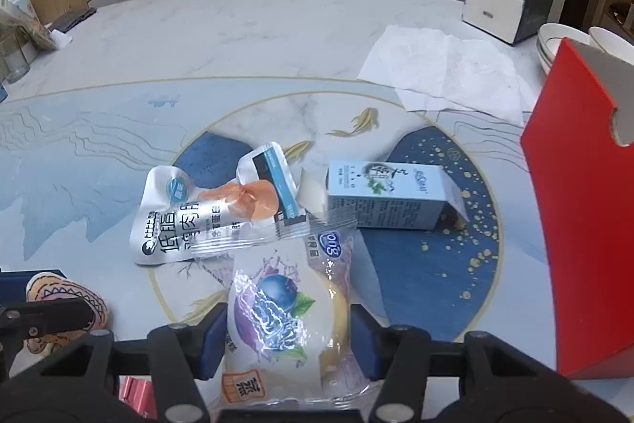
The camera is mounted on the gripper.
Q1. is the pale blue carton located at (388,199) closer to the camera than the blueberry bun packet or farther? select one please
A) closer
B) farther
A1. B) farther

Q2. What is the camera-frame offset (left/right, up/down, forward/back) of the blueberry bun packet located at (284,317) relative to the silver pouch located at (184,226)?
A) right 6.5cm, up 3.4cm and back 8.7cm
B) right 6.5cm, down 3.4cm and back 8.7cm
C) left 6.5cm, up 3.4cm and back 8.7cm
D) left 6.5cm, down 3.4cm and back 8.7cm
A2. B) right 6.5cm, down 3.4cm and back 8.7cm

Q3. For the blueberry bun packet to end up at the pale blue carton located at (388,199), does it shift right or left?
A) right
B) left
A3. A) right

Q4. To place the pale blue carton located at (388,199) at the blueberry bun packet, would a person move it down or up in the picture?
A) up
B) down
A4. B) down

